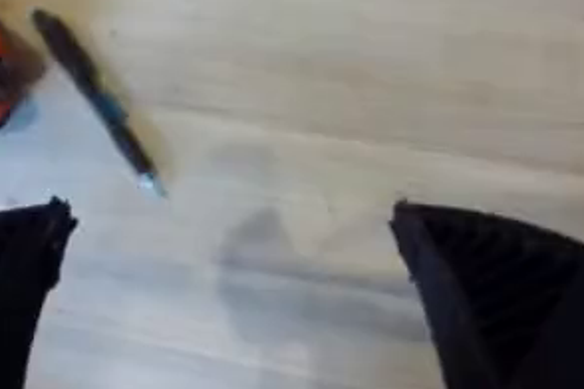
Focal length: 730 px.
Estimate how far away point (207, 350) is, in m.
0.45
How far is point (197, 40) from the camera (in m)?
0.46
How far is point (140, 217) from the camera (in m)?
0.46
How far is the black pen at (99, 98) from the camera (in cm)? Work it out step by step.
Real span ≈ 14.6 cm
Endpoints: (40, 10), (166, 196)
Span in pixels = √((166 − 40)² + (196 − 10)²) = 225 px
Distance = focal length × real span ÷ span in pixels = 730 × 14.6 ÷ 225 = 47.4 cm
